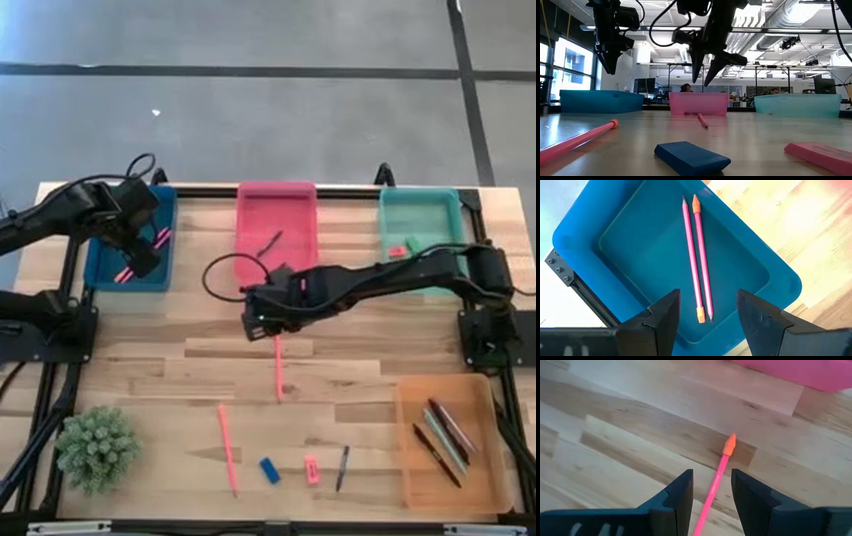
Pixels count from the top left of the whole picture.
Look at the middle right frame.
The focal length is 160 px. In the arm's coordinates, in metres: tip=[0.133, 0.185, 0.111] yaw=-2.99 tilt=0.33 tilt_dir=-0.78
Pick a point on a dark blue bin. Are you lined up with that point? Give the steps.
Dark blue bin: at (627, 253)
Where the gripper would land: (721, 275)
Gap right in the picture ≈ -0.152 m
Gap up in the picture ≈ 0.033 m
Picture right, in the arm's axes = (cos(yaw), sin(yaw)) = (cos(-2.99), sin(-2.99)) = (-0.989, -0.151)
Picture up, in the arm's axes = (-sin(yaw), cos(yaw)) = (0.151, -0.989)
Move = gap right × picture right + gap up × picture up = -0.152 × (-0.989, -0.151) + 0.033 × (0.151, -0.989) = (0.155, -0.010) m
Goal = tip + move = (0.133, 0.185) + (0.155, -0.010) = (0.288, 0.175) m
Length of the move = √(0.155² + (-0.010)²) = 0.155 m
Lined up (within 0.02 m)? 0.155 ≥ 0.02, so no
